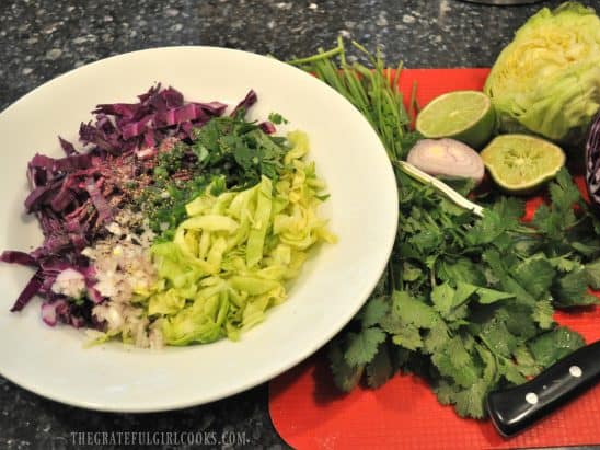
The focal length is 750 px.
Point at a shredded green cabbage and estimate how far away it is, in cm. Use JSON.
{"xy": [238, 254], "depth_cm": 41.2}
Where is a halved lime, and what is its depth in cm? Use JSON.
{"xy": [521, 161], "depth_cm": 50.2}
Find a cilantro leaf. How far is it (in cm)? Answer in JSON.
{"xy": [343, 369], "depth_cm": 40.8}
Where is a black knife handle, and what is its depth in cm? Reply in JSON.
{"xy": [561, 382], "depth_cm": 40.6}
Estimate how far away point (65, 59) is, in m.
0.600
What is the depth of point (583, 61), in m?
0.494
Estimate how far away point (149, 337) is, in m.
0.396
